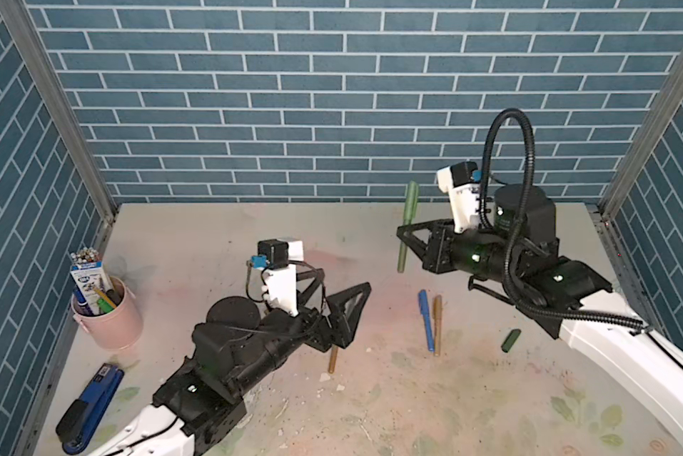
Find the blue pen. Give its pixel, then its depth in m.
(422, 299), 1.068 m
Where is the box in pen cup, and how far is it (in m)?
(92, 284), 0.894 m
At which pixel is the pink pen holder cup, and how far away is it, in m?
(119, 329), 0.951 m
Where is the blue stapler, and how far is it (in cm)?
(77, 427), 86.5 cm
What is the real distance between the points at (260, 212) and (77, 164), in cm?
40.7
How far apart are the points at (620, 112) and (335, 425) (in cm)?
84.5
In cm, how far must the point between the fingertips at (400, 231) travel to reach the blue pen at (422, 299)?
33.1
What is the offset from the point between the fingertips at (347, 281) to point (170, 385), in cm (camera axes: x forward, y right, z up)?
-14.2, -19.6, -10.7
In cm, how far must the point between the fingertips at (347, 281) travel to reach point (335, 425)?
32.0
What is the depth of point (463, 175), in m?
0.683
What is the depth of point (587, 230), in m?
1.224
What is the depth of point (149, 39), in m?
0.953
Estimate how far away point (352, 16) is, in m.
0.918
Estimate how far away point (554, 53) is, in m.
0.975
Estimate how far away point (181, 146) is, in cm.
113.0
